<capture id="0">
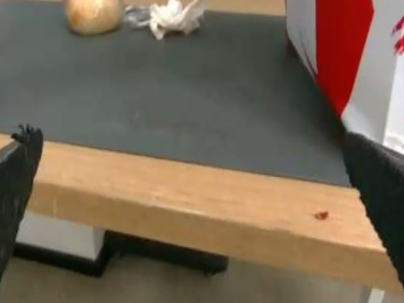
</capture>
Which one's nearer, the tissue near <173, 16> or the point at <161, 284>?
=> tissue near <173, 16>
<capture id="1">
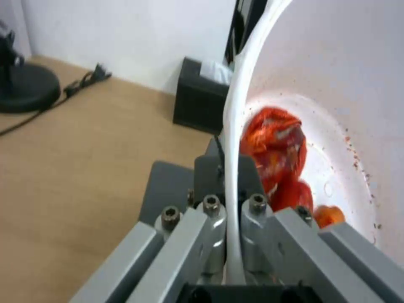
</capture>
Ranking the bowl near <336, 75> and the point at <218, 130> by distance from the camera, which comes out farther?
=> point at <218, 130>
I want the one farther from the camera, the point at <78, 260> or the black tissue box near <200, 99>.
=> black tissue box near <200, 99>
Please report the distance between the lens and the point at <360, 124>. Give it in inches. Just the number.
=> 7.9
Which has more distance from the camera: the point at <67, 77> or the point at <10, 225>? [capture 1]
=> point at <67, 77>
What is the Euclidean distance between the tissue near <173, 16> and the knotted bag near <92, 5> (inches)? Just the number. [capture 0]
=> 4.5
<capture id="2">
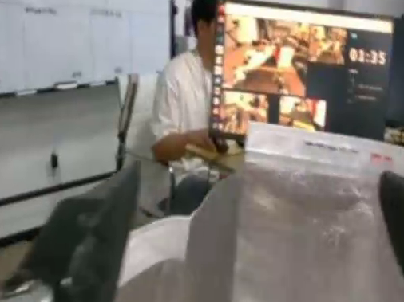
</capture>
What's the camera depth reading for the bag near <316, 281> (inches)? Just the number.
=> 16.5
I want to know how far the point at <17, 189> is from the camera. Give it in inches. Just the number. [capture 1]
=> 12.5
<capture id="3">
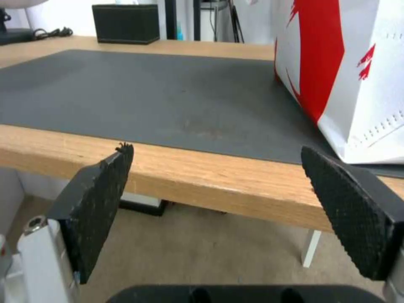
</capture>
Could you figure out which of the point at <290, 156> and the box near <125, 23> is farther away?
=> box near <125, 23>
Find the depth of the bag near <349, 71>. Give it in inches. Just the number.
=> 8.0
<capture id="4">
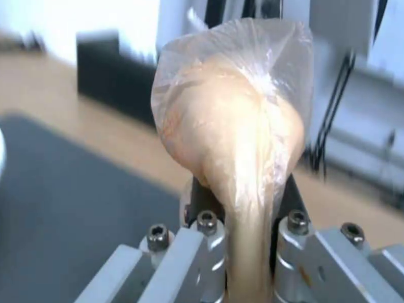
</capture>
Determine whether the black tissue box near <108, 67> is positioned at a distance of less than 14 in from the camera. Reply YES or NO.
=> NO
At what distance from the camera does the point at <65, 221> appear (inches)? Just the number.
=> 11.9
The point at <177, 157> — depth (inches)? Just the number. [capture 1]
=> 17.9
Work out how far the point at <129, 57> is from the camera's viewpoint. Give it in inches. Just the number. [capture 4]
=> 19.7
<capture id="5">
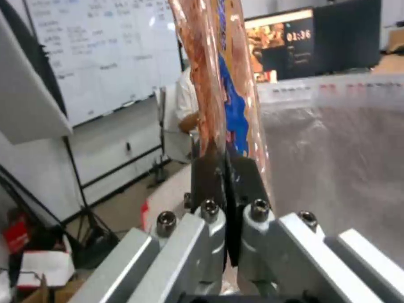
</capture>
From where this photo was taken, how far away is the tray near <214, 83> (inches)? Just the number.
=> 5.4
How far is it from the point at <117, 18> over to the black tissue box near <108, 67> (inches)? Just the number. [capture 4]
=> 6.6
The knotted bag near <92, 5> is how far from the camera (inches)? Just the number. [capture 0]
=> 19.3
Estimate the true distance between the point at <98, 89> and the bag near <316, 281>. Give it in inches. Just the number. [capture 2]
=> 117.6
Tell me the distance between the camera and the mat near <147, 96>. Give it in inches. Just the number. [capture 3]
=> 14.8
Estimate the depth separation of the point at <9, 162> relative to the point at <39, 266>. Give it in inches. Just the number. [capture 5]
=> 31.0
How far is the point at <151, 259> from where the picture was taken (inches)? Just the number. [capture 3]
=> 40.8
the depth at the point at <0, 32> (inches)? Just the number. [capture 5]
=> 38.1
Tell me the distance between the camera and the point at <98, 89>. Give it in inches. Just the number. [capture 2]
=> 126.4
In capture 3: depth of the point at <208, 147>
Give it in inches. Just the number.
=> 10.3
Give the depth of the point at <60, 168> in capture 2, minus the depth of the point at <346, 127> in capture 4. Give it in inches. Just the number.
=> 16.6
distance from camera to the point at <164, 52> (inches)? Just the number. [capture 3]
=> 25.8
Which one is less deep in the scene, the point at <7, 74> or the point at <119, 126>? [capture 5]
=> point at <7, 74>
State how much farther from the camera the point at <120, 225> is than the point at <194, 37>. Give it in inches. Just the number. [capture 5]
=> 88.6
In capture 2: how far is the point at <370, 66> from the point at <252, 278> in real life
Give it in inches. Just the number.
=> 48.2
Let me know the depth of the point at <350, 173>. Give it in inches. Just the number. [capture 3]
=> 3.6
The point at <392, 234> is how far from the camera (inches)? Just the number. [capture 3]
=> 2.7
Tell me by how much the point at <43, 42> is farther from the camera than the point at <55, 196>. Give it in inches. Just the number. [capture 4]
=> 15.0
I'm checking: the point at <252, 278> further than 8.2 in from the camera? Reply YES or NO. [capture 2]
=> YES
